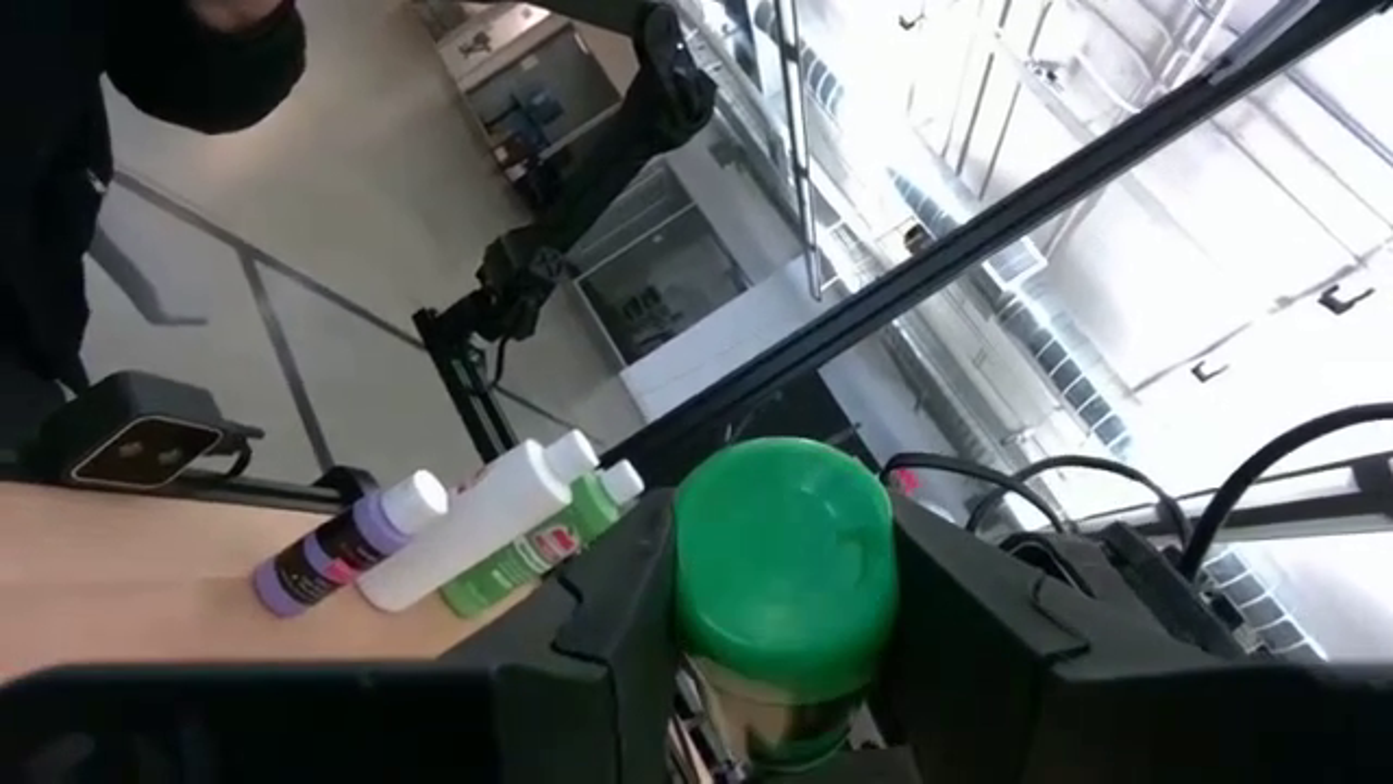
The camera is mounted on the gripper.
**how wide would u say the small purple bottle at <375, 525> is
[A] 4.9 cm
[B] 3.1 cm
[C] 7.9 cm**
[B]

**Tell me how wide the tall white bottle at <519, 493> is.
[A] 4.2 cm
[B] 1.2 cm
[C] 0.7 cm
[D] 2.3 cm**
[A]

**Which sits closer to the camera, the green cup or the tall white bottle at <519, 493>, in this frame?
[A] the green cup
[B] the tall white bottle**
[A]

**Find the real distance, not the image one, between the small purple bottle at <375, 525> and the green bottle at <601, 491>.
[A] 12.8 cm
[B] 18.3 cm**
[B]

